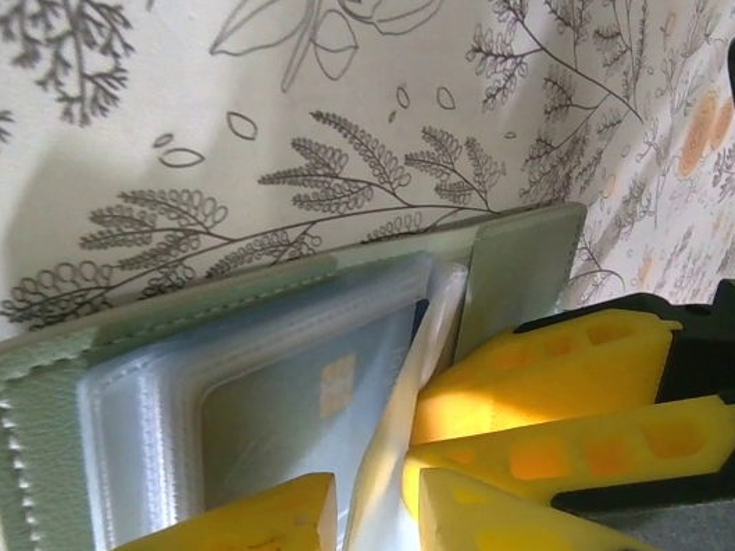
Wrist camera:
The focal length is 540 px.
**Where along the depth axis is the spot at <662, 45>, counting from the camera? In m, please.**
0.182 meters, roughly.

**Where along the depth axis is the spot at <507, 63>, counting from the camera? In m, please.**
0.121 meters, roughly.

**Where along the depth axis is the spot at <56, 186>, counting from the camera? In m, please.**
0.063 meters, roughly.

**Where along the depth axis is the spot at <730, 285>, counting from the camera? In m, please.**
0.134 meters, roughly.

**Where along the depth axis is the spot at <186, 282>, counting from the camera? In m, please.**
0.080 meters, roughly.

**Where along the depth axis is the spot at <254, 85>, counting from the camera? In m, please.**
0.078 meters, roughly.

